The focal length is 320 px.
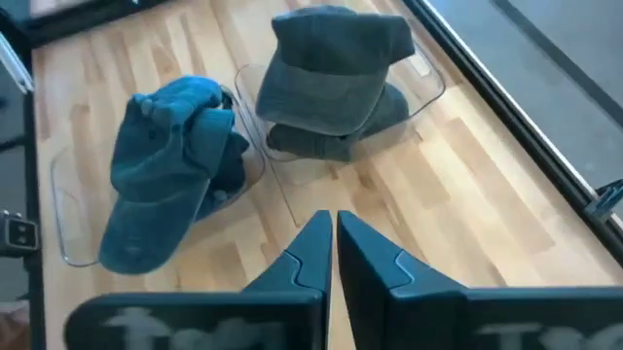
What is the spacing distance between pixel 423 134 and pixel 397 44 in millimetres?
167

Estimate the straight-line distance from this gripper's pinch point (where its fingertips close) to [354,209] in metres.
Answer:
0.350

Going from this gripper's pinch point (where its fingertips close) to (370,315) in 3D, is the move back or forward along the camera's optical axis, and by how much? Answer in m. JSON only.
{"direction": "back", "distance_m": 0.036}

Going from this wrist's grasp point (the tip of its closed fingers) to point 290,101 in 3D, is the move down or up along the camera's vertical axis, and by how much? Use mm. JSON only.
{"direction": "up", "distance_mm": 103}

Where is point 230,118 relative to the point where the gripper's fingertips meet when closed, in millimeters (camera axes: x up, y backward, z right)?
(81, -230, -98)

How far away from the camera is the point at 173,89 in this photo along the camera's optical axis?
33.5cm

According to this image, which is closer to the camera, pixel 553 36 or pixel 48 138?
pixel 48 138

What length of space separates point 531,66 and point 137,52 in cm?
170.9

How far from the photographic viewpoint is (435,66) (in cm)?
54.4

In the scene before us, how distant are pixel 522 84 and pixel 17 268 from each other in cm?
184.9

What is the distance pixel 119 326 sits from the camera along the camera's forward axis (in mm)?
34

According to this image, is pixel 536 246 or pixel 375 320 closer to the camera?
pixel 375 320

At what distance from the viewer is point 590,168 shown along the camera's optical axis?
1296mm

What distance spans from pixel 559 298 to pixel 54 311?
0.573m

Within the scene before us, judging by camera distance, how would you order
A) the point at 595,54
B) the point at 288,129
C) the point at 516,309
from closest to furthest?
the point at 516,309 → the point at 288,129 → the point at 595,54

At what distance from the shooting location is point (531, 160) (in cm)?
46.1

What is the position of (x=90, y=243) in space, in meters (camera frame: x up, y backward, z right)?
(-0.100, -0.464, -0.328)

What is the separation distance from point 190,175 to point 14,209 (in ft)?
1.232

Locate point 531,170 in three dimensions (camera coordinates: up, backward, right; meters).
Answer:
(0.008, -0.456, 0.319)

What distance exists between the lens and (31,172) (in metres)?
0.522

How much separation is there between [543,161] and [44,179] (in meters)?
0.778

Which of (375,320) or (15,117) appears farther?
(15,117)

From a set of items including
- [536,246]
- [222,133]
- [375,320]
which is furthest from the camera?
[536,246]

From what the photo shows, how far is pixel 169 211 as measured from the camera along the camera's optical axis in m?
0.339

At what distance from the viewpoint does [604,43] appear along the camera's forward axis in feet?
5.078

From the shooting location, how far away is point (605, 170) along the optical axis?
1.290 meters

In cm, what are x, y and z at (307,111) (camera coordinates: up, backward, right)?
(7.2, -35.1, -0.5)
